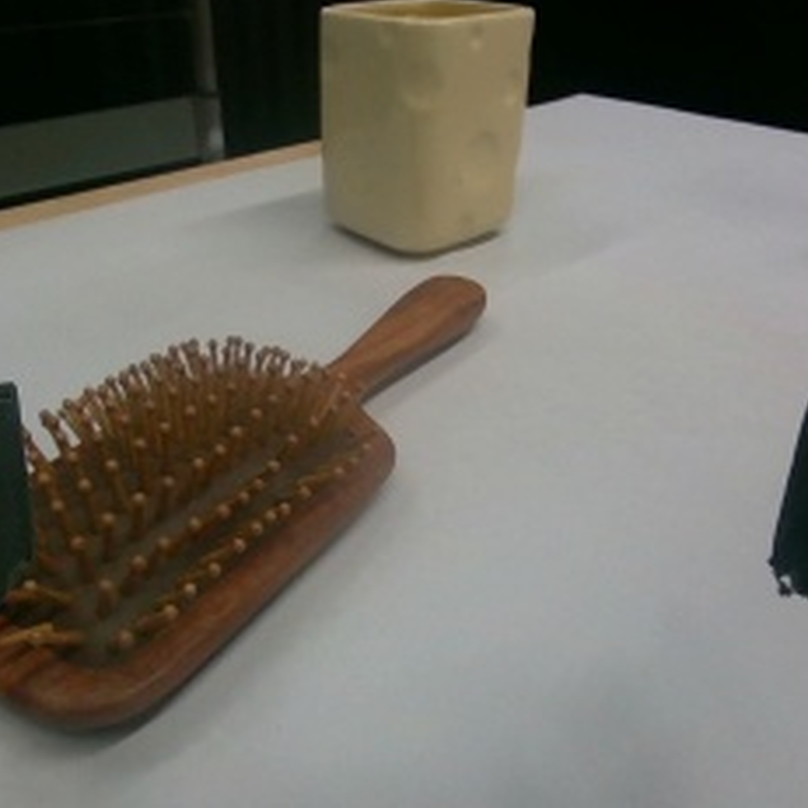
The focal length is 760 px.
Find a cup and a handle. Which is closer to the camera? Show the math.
Cup: at (421, 54), depth ≈ 33.1 cm
Handle: at (431, 316), depth ≈ 29.6 cm
Compare the depths: 29.6 < 33.1
Closer: handle
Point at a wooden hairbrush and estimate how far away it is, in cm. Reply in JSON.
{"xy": [222, 463], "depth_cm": 19.4}
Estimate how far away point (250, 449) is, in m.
0.210
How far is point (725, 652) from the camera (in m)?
0.183
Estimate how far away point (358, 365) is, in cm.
26.8
